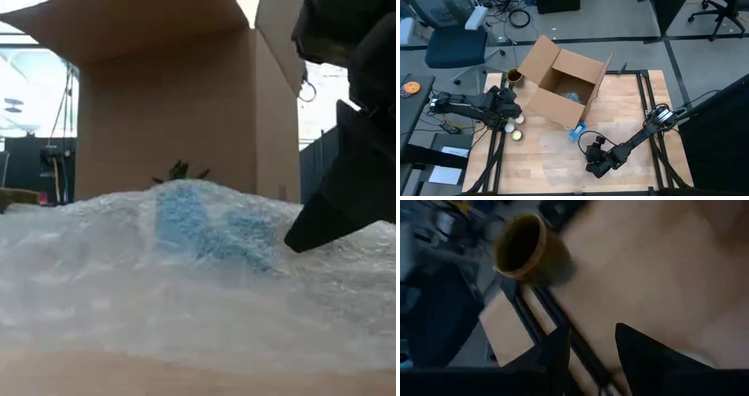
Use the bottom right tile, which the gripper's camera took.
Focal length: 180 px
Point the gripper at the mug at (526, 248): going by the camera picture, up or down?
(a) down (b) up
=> b
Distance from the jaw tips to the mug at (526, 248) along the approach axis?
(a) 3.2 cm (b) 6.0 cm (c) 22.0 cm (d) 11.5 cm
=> c
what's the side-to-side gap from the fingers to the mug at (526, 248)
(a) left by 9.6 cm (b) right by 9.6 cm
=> a
